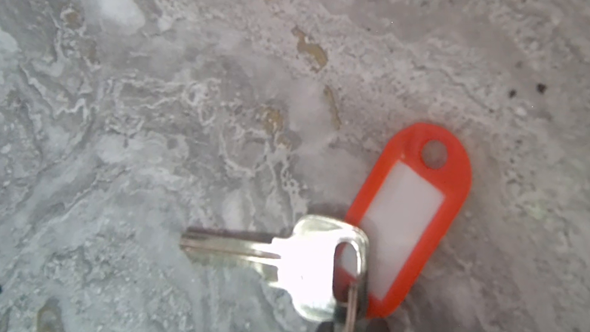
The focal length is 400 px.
The red-orange tag width? My estimate is 0.022 metres.
How far is the red-orange tag at <412, 194> from the key at <292, 260>? It comes to 0.035 metres.
How long is the red-orange tag in actual size? I'd put the red-orange tag at 0.038 metres.
